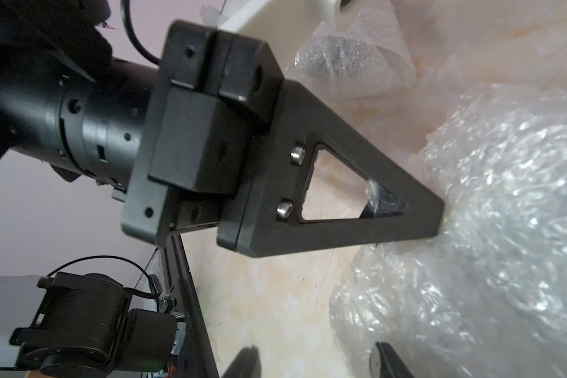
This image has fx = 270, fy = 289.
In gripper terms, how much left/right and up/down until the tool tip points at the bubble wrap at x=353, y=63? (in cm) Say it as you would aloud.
three centimetres right, nine centimetres up
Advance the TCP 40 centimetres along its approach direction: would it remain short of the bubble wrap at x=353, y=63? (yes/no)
no
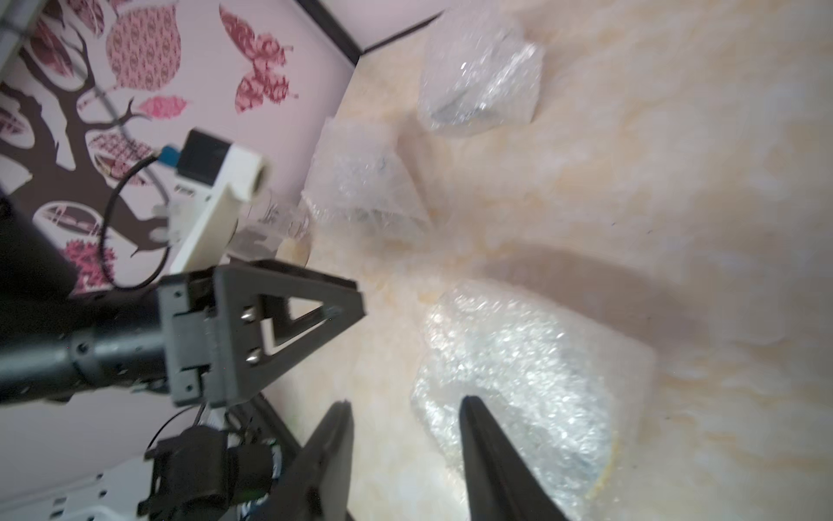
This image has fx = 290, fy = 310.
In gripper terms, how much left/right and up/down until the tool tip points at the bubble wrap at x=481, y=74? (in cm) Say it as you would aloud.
eight centimetres right, eleven centimetres up
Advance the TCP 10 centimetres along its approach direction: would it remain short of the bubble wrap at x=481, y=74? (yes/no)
yes
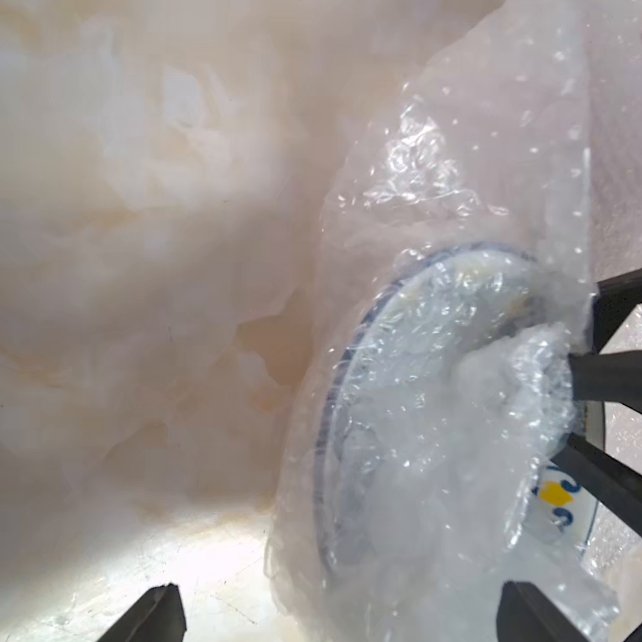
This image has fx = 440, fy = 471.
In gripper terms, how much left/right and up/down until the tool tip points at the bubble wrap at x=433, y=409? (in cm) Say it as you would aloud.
three centimetres right, two centimetres up
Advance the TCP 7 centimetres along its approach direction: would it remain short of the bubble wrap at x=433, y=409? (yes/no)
no
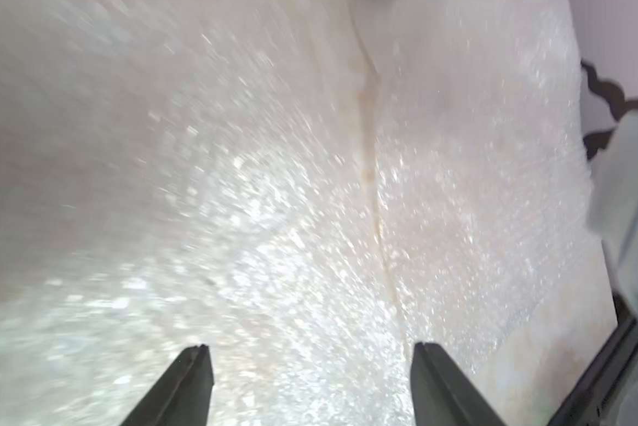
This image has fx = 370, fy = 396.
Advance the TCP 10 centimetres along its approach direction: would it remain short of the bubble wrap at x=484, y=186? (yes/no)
yes
